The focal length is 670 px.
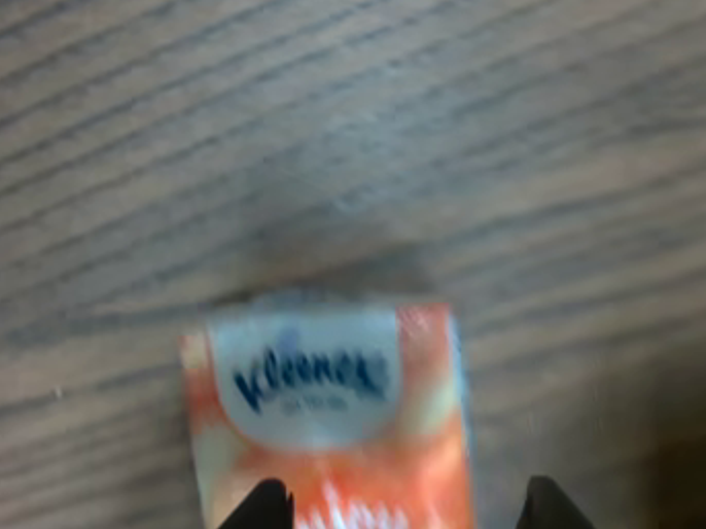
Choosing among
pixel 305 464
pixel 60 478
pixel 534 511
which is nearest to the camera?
pixel 534 511

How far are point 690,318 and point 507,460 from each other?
54 mm

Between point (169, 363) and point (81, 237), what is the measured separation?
33 millimetres

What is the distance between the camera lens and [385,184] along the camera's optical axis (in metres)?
0.148

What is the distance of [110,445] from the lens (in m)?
0.147

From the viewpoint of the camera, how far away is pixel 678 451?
0.493 feet

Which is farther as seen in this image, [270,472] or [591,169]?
[591,169]

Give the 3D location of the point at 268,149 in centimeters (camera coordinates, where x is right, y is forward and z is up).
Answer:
(-1.8, 14.7, 2.5)

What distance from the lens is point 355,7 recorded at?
0.148 meters

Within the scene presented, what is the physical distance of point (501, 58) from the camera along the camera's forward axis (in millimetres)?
149

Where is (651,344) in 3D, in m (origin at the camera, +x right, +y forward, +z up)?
(0.069, 0.150, -0.019)

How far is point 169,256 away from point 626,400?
108mm

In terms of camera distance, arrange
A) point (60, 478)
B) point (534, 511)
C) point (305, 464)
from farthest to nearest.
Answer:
point (60, 478), point (305, 464), point (534, 511)

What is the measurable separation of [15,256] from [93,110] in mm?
35

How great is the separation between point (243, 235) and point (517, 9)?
3.11 inches

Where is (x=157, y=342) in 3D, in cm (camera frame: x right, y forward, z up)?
(-4.2, 14.7, -1.7)

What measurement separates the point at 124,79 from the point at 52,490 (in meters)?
0.089

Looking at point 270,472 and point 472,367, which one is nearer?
point 270,472

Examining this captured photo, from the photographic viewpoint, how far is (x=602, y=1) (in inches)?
5.88

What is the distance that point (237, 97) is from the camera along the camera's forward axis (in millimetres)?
147

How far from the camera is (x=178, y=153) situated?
0.147 meters

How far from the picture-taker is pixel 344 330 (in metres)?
0.127
